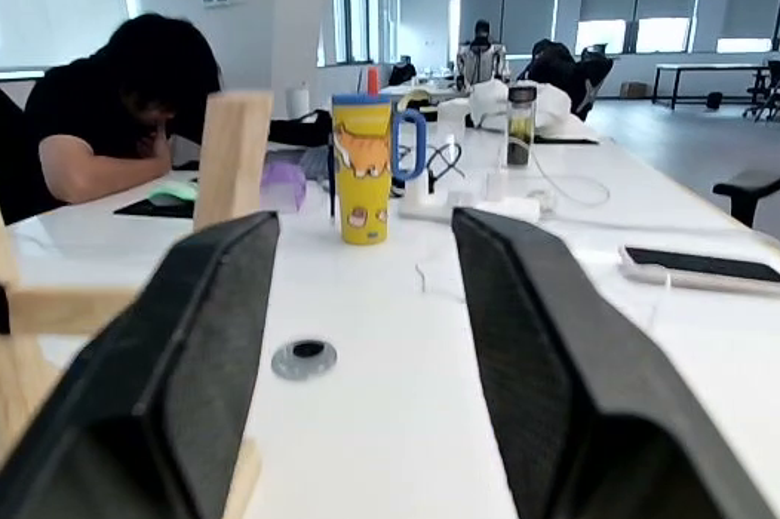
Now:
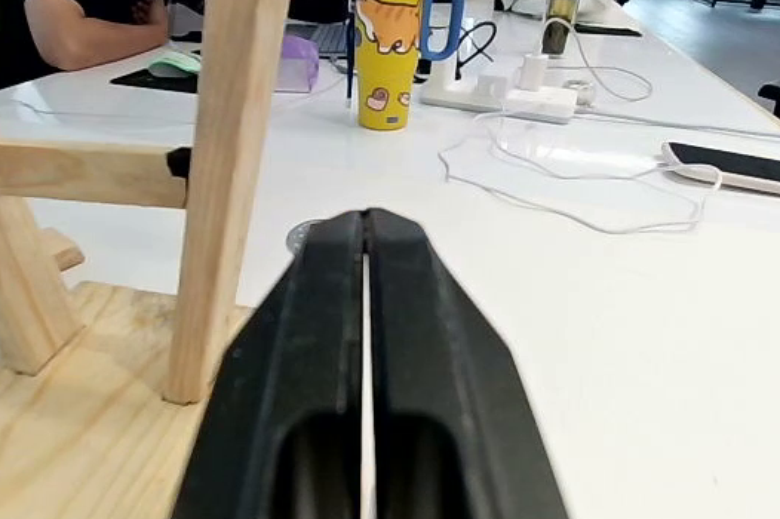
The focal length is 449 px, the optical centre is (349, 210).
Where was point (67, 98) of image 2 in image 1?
[72, 231]
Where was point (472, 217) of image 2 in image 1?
[446, 326]
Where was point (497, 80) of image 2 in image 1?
[464, 195]
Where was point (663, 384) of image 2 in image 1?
hidden
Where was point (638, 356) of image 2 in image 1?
hidden
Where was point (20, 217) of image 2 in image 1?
[31, 353]
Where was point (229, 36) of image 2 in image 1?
[215, 200]
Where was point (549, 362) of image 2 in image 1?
hidden
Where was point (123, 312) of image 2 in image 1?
hidden
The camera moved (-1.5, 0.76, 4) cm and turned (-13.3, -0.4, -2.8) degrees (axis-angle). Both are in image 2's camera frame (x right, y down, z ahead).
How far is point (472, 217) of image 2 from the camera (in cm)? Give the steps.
Same point in image 1: (446, 326)
Lens distortion: small
Corrected for the turn = (446, 326) rotated by (13.3, 0.4, 2.8) degrees = (443, 224)
Shift in x = 443 - 472 = -29 px
Pixels from centre = 443 - 349 = 94 px
Depth = (focal length * move right - pixels from centre * move ahead) / shift = (449 * (-1.5) - 94 * 4) / (-29) = (-673.5 - 376) / (-29) = -1049.5 / (-29) = 36.2 cm
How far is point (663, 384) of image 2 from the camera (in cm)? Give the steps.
Same point in image 1: hidden, so can't triangulate
Estimated depth ~ 23.5 cm
